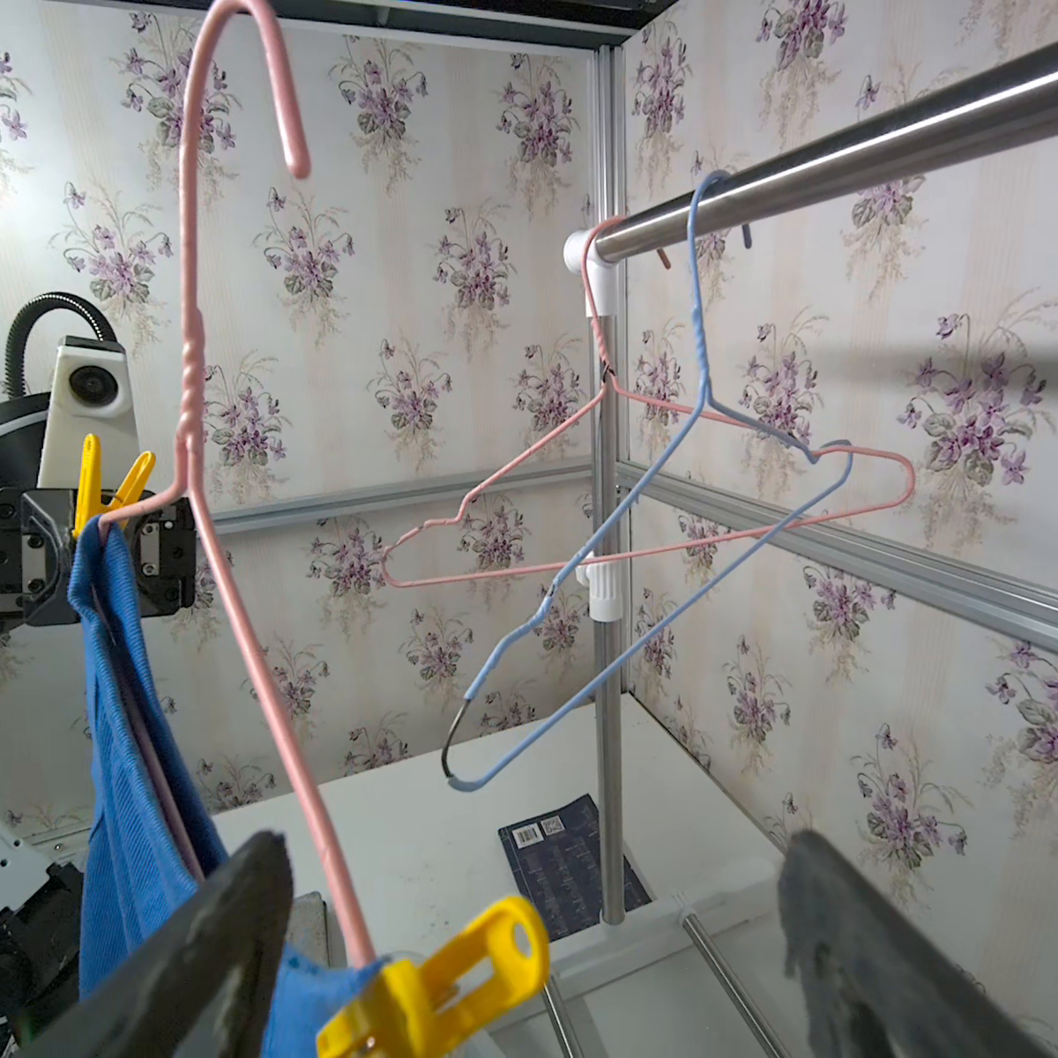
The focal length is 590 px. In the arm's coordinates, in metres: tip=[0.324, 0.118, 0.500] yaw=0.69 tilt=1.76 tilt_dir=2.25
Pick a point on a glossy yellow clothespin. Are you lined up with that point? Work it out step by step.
Glossy yellow clothespin: at (396, 1023)
Where the gripper would land if it went straight down: (535, 914)
Offset right in the image ≈ -0.023 m
Offset up in the image ≈ -0.009 m
Image right, in the arm's axes = (cos(yaw), sin(yaw)) = (cos(0.69), sin(0.69)) = (0.771, 0.637)
Image up, in the arm's axes = (-sin(yaw), cos(yaw)) = (-0.637, 0.771)
Move = offset right · image right + offset up · image up = -0.023 · (0.771, 0.637) + (-0.009) · (-0.637, 0.771) = (-0.012, -0.022) m
Target = tip + move = (0.324, 0.118) + (-0.012, -0.022) = (0.312, 0.096) m
Length of the move = √((-0.012)² + (-0.022)²) = 0.025 m
Lined up (within 0.02 m)? 0.025 ≥ 0.02, so no
